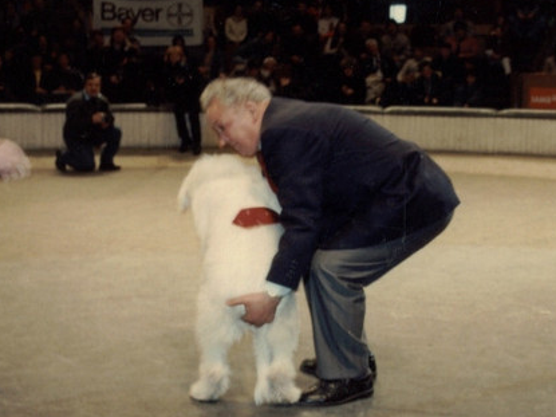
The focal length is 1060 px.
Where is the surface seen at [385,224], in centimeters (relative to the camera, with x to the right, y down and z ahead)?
(50, 8, 499)

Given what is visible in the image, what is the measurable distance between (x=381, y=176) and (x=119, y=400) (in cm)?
168

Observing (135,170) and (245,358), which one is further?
(135,170)

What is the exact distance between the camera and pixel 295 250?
4.67 meters

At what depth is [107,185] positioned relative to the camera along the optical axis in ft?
40.9

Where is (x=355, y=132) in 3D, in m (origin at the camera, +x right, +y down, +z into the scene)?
(0.36, -0.36, 4.96)

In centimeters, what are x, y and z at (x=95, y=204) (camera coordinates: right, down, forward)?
(-191, -4, 1113)

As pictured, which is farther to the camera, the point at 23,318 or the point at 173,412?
the point at 23,318

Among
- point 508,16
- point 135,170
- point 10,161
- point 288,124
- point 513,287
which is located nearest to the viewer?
point 10,161

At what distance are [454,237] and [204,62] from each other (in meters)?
9.58

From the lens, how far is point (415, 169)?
16.5 ft

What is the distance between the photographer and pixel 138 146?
16182 millimetres

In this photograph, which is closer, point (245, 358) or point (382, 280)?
point (245, 358)

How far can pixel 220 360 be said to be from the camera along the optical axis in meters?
5.06

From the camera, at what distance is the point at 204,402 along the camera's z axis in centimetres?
516

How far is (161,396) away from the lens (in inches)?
207

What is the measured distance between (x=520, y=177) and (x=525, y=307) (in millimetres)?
6516

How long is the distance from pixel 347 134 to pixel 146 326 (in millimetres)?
2235

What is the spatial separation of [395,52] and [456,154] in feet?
13.2

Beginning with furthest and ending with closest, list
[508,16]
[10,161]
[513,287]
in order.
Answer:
[508,16] > [513,287] > [10,161]

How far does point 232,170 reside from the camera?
5207 millimetres

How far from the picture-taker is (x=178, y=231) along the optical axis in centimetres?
966

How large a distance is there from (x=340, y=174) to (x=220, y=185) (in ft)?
1.94
